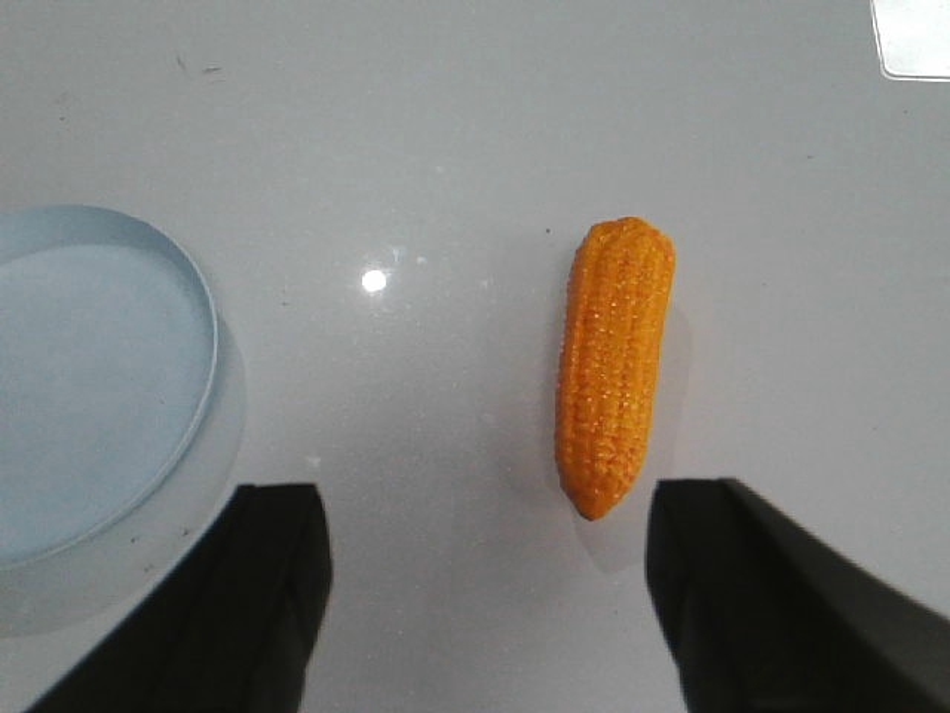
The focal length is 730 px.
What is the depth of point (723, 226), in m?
0.37
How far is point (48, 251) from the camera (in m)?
0.40
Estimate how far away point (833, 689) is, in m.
0.08
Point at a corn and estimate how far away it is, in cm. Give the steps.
Location: (621, 274)
Edge pixels: (586, 515), (630, 218)
Span in the image = √((630 - 586)² + (515 - 218)²) = 300 px
Real span ≈ 13.3 cm
Depth = focal length · real span / span in the image = 730 · 13.3 / 300 = 32.4 cm
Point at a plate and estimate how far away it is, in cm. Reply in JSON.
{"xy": [107, 308], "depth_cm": 37.8}
